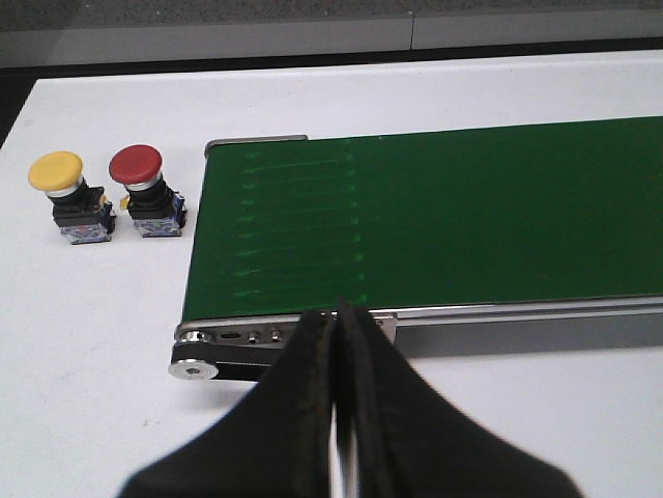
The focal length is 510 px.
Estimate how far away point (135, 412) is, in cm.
34.1
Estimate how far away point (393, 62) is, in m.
0.564
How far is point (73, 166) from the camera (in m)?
0.378
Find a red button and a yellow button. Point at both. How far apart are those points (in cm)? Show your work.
Red button: at (137, 163), depth ≈ 37.6 cm
Yellow button: at (56, 171), depth ≈ 37.4 cm
Difference in the image plane ≈ 5.8 cm
Depth difference = 37.6 - 37.4 = 0.2 cm
Distance = sqrt(difference in the image plane^2 + depth difference^2) = sqrt(5.8^2 + 0.2^2) = 5.8 cm
